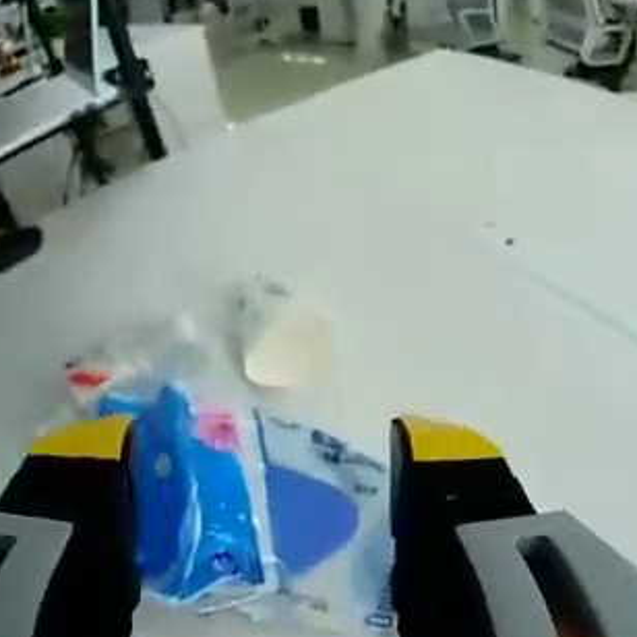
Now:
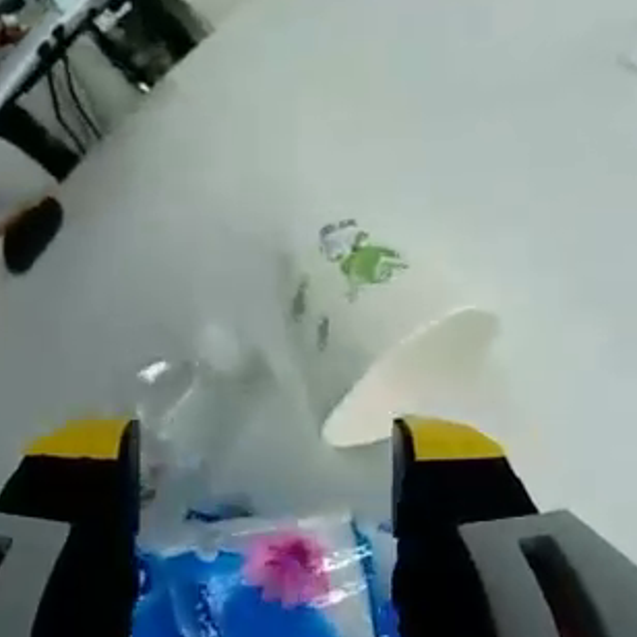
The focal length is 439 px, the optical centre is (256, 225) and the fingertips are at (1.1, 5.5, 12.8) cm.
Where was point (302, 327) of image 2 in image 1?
[241, 314]
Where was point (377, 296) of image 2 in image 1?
[280, 305]
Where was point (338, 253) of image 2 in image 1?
[263, 286]
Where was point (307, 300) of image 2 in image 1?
[247, 303]
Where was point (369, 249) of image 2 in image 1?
[274, 288]
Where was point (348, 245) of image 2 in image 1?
[269, 285]
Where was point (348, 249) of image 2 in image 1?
[267, 286]
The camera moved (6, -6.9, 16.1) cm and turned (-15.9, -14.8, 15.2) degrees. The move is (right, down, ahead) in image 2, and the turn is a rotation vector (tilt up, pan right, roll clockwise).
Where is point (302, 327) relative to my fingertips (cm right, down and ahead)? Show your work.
Match in image 1: (241, 314)
Lens distortion: small
Corrected for the turn = (241, 314) rotated by (15.9, 14.8, -15.2) degrees = (363, 178)
Shift in y = 178 − 327 = -149 px
Pixels from centre = 178 − 225 = -47 px
Depth = (focal length × move down − pixels from centre × move ahead) ÷ shift = (439 × (-6.9) − (-47) × 16.1) ÷ (-149) = (-3029.1 − (-756.7)) ÷ (-149) = -2272.4 ÷ (-149) = 15.3 cm
Right of the camera = (x − centre x) × depth ÷ focal length = (302 − 256) × 15.3 ÷ 439 = 1.6 cm
Down from the camera = (y − centre y) × depth ÷ focal length = (327 − 225) × 15.3 ÷ 439 = 3.6 cm
From the fingertips = (right, down, depth) − fingertips = (1.6, 3.6, 15.3) − (1.1, 5.5, 12.8) = (0.5, -1.9, 2.5) cm
Would the fingertips close on that exact spot? no
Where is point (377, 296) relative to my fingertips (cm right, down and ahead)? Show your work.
Match in image 1: (280, 305)
Lens distortion: small
Corrected for the turn = (280, 305) rotated by (15.9, 14.8, -15.2) degrees = (402, 159)
Shift in y = 159 − 296 = -137 px
Pixels from centre = 159 − 225 = -66 px
Depth = (focal length × move down − pixels from centre × move ahead) ÷ shift = (439 × (-6.9) − (-66) × 16.1) ÷ (-137) = (-3029.1 − (-1062.6)) ÷ (-137) = -1966.5 ÷ (-137) = 14.4 cm
Right of the camera = (x − centre x) × depth ÷ focal length = (377 − 256) × 14.4 ÷ 439 = 4.0 cm
Down from the camera = (y − centre y) × depth ÷ focal length = (296 − 225) × 14.4 ÷ 439 = 2.3 cm
From the fingertips = (right, down, depth) − fingertips = (4.0, 2.3, 14.4) − (1.1, 5.5, 12.8) = (2.9, -3.2, 1.6) cm
Would the fingertips close on that exact spot? no
